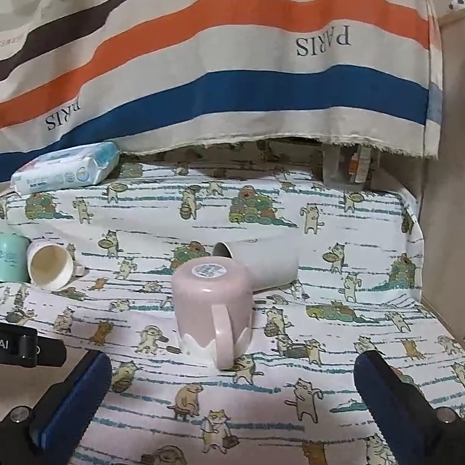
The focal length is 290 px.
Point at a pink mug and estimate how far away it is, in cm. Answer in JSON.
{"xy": [211, 287], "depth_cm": 26.9}
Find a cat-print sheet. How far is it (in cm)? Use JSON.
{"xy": [261, 460], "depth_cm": 19.0}
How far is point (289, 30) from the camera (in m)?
0.342
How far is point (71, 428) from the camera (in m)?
0.070
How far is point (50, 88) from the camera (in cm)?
41.5
